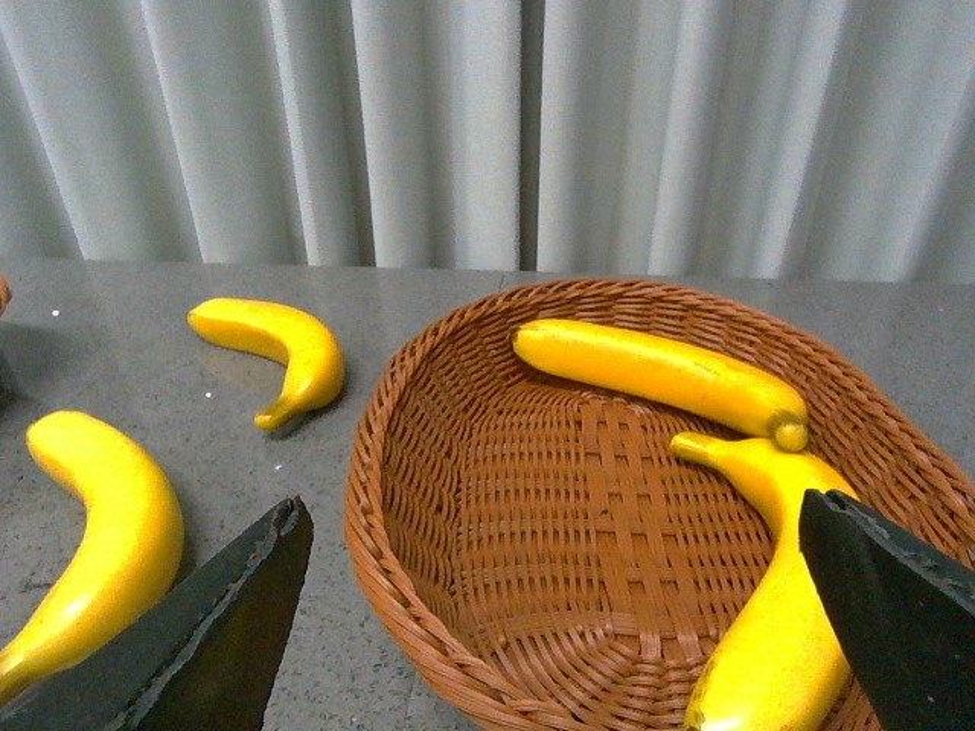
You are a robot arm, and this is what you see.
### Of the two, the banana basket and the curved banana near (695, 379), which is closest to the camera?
The banana basket.

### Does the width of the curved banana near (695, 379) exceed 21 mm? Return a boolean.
True

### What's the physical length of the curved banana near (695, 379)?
~179 mm.

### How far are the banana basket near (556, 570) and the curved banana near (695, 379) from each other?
~144 mm.

